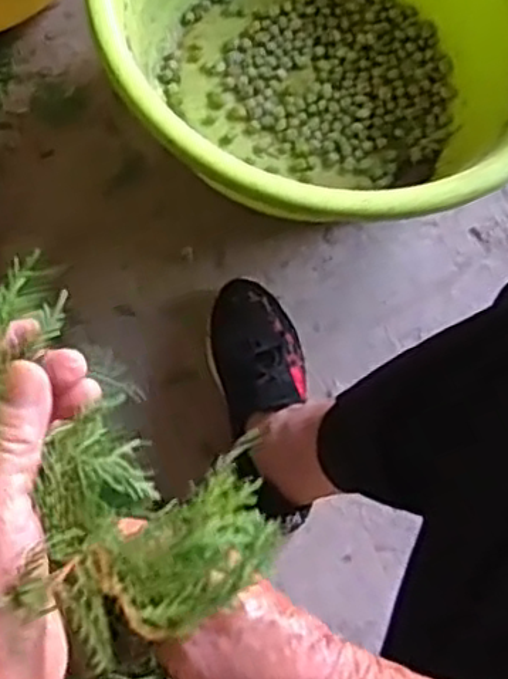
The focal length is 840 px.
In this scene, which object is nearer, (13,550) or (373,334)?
(13,550)

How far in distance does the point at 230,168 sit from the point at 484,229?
0.347m

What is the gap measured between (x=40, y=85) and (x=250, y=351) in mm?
370

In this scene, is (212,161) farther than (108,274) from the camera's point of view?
No

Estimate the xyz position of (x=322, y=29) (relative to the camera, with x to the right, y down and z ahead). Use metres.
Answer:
(0.075, -0.336, 0.896)

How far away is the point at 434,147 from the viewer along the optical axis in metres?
0.878

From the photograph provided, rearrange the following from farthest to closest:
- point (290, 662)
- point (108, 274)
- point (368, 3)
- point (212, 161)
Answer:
point (368, 3) > point (108, 274) > point (212, 161) > point (290, 662)

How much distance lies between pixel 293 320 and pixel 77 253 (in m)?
0.222

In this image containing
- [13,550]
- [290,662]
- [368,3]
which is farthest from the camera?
[368,3]

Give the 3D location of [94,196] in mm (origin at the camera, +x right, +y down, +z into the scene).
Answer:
(-162, -145, 834)

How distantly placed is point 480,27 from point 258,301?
366 millimetres

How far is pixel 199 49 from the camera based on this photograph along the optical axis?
2.870 feet

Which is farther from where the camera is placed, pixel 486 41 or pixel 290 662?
pixel 486 41

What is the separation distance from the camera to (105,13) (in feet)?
2.211

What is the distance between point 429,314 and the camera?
0.857 metres

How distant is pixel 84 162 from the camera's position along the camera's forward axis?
84.0 cm

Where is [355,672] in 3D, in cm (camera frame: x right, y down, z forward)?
(3.9, 13.0, 35.3)

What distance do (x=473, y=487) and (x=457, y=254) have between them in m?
0.448

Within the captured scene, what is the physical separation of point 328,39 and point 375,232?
8.64 inches

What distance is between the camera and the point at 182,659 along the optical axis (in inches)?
13.60

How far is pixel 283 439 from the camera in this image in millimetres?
684

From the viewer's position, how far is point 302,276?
2.718 ft

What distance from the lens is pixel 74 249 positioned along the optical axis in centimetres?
81.9
